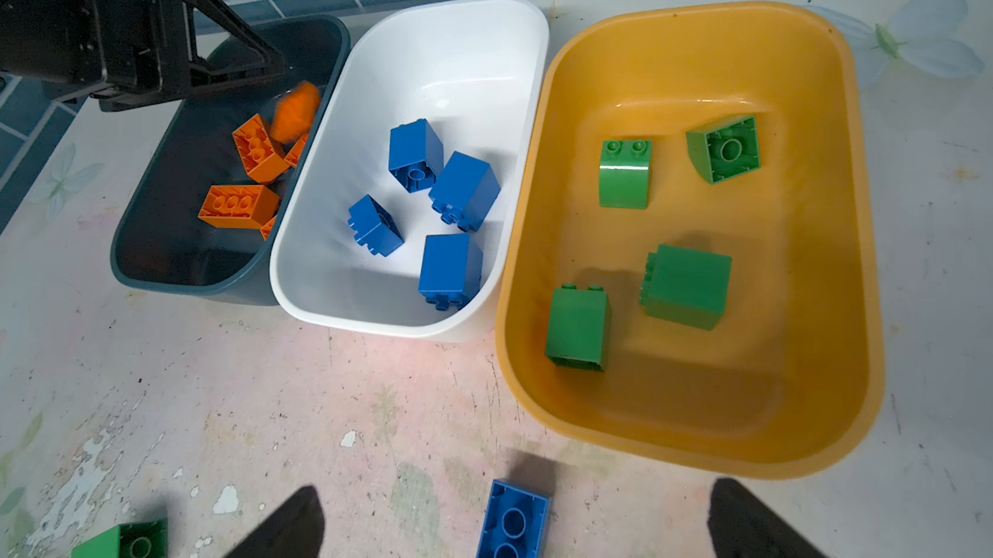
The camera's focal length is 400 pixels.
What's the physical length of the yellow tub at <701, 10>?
0.246 meters
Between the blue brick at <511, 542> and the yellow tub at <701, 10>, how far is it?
0.311 meters
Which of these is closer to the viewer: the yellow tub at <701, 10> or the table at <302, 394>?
the yellow tub
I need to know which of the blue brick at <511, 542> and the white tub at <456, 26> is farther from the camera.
the white tub
